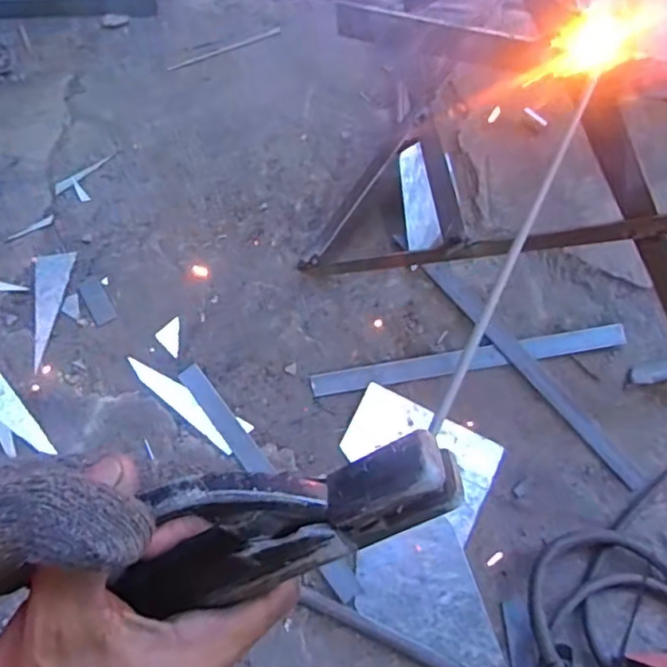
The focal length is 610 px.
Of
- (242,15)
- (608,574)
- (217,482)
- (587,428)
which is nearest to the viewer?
(217,482)

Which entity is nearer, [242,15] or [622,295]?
[622,295]

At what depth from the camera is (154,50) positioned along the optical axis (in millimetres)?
833

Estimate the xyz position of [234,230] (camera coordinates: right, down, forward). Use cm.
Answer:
(-11.9, -12.4, 73.1)

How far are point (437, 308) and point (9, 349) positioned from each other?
482mm

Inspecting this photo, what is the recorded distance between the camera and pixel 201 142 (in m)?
0.77

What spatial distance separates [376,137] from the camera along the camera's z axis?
788mm

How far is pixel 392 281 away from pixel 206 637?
523 mm

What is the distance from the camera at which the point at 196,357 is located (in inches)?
26.56

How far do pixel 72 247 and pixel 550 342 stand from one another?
1.854 ft

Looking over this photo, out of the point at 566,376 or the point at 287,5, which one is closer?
the point at 566,376

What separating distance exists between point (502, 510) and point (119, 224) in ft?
1.79

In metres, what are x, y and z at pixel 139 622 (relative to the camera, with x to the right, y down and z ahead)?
(-0.072, 0.108, 0.227)

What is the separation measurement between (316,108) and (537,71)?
1.680ft

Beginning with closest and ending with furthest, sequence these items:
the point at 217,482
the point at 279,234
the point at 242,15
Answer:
the point at 217,482 < the point at 279,234 < the point at 242,15

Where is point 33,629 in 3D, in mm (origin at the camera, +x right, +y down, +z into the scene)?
(-103, 102, 209)

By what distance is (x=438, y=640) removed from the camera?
1.892ft

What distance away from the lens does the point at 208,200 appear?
0.74 metres

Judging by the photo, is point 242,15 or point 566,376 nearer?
point 566,376

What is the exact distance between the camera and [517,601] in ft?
1.93

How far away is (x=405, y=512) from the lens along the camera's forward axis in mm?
214

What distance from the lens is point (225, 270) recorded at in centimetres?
71.4

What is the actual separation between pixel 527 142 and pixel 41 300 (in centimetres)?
62.0
